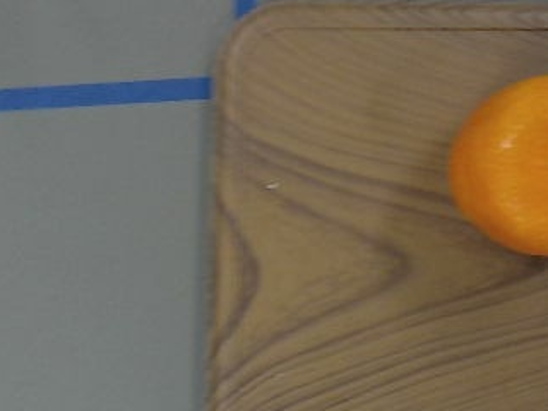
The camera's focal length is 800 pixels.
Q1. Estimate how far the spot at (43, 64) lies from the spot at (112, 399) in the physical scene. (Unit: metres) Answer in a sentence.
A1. A string stretched from the spot at (112, 399) to the spot at (43, 64) would measure 0.153 metres.

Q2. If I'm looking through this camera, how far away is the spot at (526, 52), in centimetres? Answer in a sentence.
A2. The z-distance from the camera to the spot at (526, 52) is 34.3 centimetres.

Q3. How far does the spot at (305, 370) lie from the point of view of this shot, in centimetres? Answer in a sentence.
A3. Looking through the camera, the spot at (305, 370) is about 34.2 centimetres away.

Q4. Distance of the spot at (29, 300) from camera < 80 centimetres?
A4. yes

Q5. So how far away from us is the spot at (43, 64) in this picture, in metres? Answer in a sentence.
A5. Seen from the camera, the spot at (43, 64) lies at a depth of 0.359 metres.

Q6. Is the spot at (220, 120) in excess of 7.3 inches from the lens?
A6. yes

